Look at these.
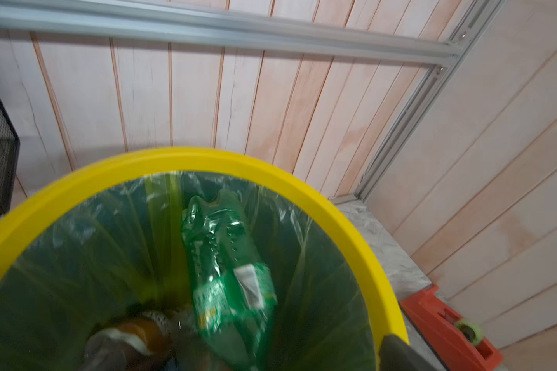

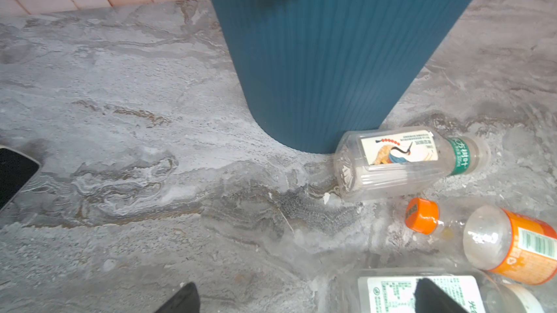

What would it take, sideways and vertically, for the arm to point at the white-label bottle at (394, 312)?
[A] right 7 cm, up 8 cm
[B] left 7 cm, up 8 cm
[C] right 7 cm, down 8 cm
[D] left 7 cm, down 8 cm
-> C
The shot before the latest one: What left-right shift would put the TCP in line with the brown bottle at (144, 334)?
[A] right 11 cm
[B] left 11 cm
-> B
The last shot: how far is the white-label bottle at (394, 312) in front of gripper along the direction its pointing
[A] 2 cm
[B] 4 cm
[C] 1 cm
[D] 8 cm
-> B
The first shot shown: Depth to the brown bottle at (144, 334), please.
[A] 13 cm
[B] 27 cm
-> B
